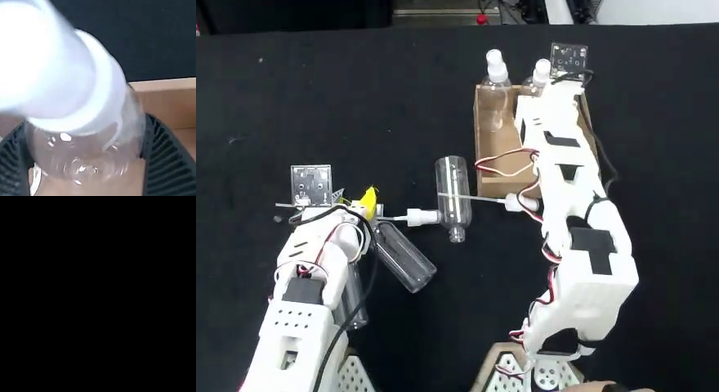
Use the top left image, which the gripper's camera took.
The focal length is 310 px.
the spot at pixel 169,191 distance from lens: 9 centimeters.
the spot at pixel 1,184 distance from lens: 9 centimeters.
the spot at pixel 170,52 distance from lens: 21 centimeters.
